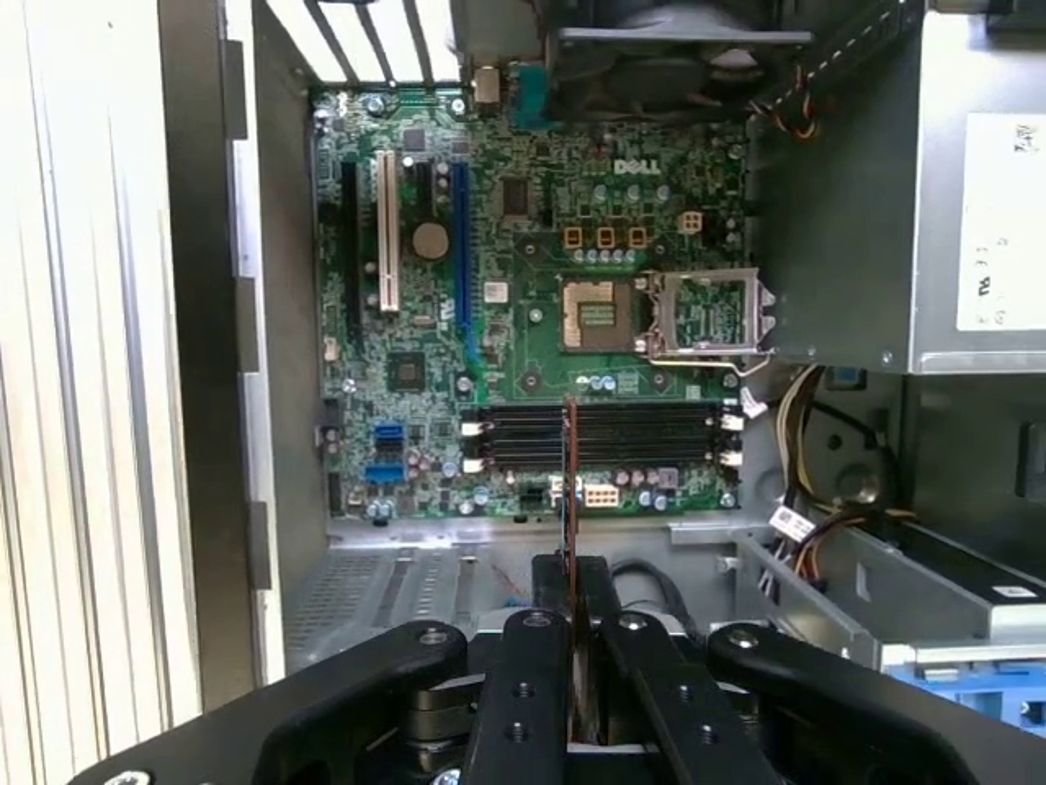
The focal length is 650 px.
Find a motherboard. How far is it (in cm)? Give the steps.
Position in the image: (517, 262)
Opposite edges: (321, 297), (756, 290)
Span in the image = √((756 - 321)² + (297 - 290)²) = 435 px
True span ≈ 24.3 cm
Depth = focal length · true span / span in the image = 650 · 24.3 / 435 = 36.3 cm
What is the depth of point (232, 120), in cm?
20.8
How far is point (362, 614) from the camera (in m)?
0.296
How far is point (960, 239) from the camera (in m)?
0.236
